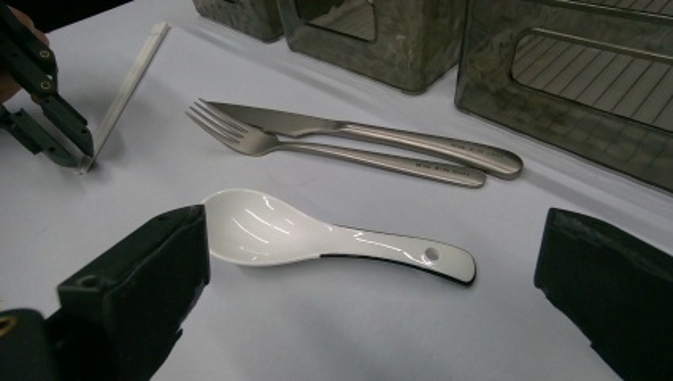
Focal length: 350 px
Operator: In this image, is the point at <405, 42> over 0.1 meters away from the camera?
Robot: yes
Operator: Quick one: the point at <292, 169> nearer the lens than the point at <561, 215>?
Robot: no
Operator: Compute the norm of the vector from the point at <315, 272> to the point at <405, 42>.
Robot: 0.156 meters
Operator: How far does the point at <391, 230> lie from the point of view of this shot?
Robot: 0.175 meters
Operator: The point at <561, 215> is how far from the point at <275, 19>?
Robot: 0.318 meters
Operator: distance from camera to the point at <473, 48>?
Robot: 0.194 meters
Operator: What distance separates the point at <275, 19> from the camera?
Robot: 0.325 meters
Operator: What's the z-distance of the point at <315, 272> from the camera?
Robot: 0.165 meters
